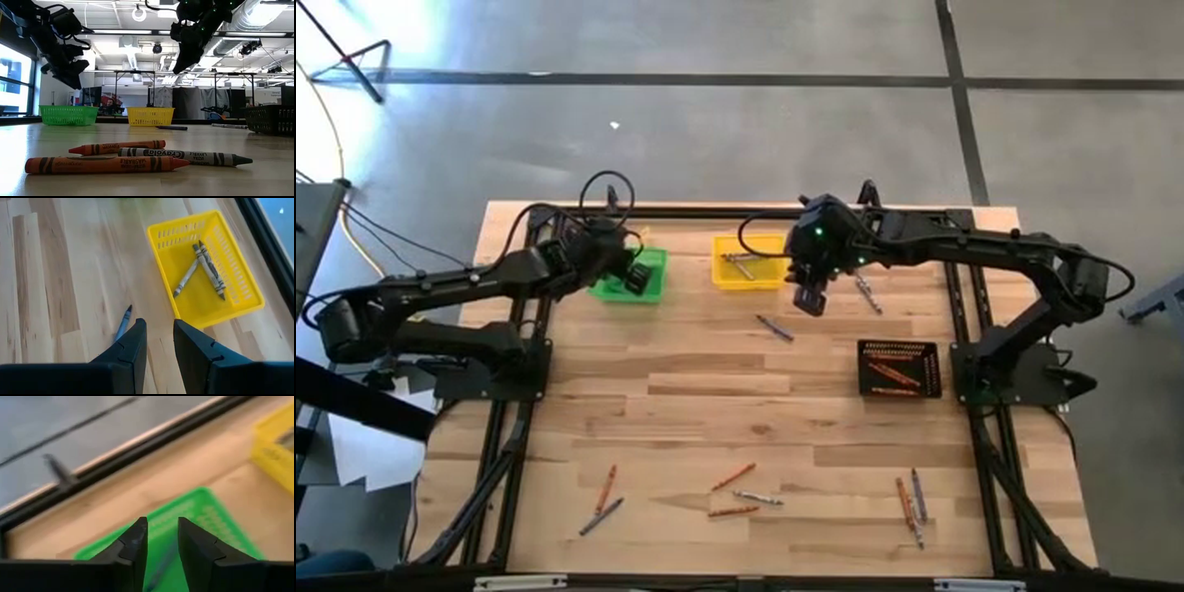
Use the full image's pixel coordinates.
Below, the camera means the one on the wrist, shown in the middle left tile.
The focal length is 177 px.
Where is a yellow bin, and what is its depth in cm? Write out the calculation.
Position in the image: (251, 301)
Opposite edges: (188, 216), (224, 321)
Apparent size = √((224 - 188)² + (321 - 216)²) = 111 px
Physical size ≈ 15.3 cm
Depth = focal length · physical size / apparent size = 177 · 15.3 / 111 = 24.4 cm
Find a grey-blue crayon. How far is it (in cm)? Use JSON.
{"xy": [122, 324], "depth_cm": 26.2}
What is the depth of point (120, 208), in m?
0.32
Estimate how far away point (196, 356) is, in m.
0.07
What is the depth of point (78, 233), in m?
0.31
